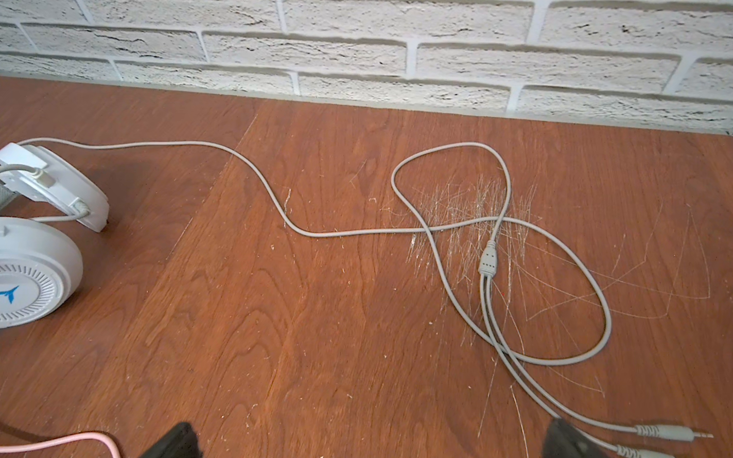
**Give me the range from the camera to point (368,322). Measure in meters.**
0.300 meters.

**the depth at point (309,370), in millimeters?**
279 millimeters.

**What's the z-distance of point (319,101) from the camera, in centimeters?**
50.5 centimeters.

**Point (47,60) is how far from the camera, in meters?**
0.607 meters.

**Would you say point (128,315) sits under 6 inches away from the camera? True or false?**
False.

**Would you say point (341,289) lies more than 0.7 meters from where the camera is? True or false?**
False.

